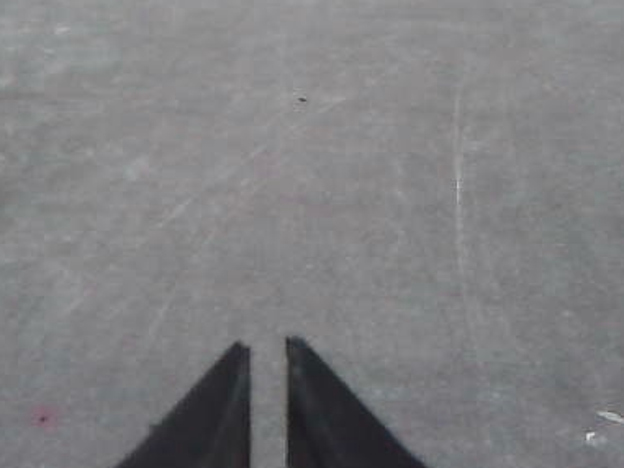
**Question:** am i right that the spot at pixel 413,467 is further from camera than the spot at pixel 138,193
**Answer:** No.

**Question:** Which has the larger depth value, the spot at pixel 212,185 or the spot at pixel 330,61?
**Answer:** spot at pixel 330,61

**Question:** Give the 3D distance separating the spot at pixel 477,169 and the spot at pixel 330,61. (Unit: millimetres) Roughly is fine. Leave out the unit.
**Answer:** 150

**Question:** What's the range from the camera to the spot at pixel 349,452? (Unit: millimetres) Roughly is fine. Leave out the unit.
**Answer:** 89

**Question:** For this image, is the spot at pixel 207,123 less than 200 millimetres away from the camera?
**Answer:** No.

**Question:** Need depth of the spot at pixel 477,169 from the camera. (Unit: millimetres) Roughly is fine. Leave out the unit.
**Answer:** 394

